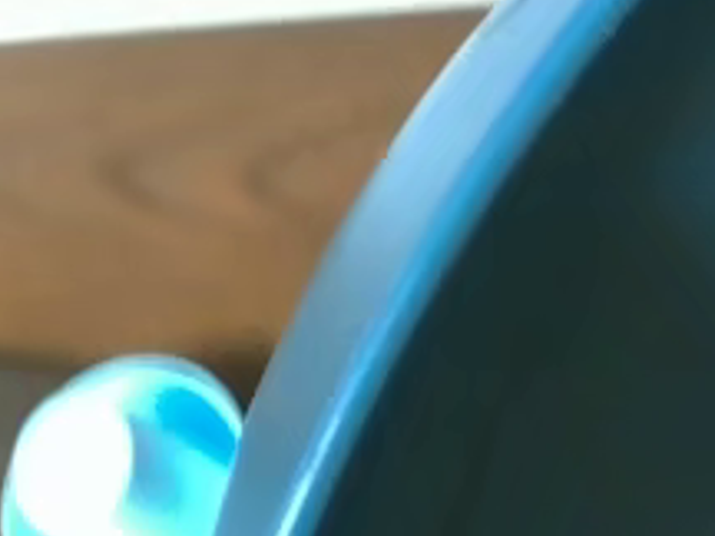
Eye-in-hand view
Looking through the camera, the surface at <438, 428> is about 107 mm away.
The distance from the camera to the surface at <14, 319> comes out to 572 mm.
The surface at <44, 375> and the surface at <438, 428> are 472 mm apart.
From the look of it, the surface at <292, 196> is 546 mm from the camera.
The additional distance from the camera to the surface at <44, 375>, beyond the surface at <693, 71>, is 436 mm.
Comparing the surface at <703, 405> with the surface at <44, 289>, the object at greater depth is the surface at <44, 289>.
